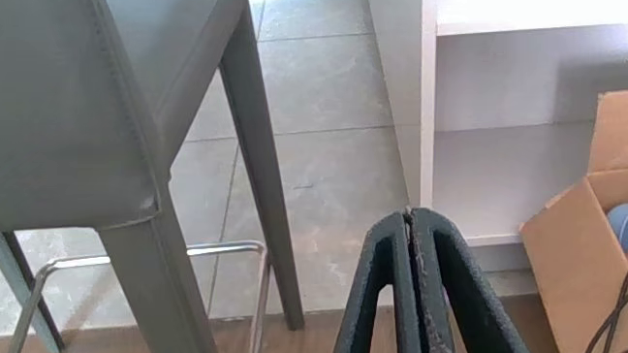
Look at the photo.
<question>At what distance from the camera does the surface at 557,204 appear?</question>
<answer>I'd estimate 89.4 cm.</answer>
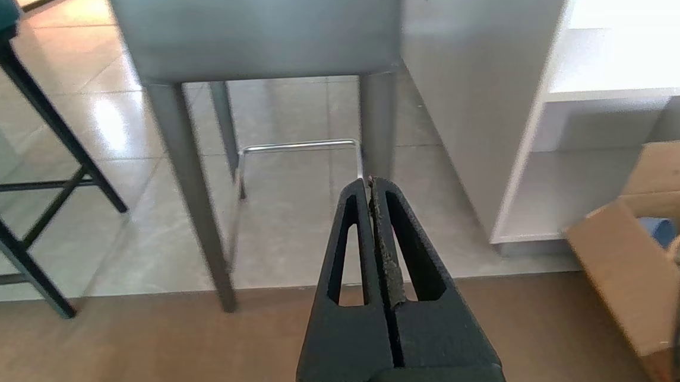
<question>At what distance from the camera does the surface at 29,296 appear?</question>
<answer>I'd estimate 91.5 cm.</answer>
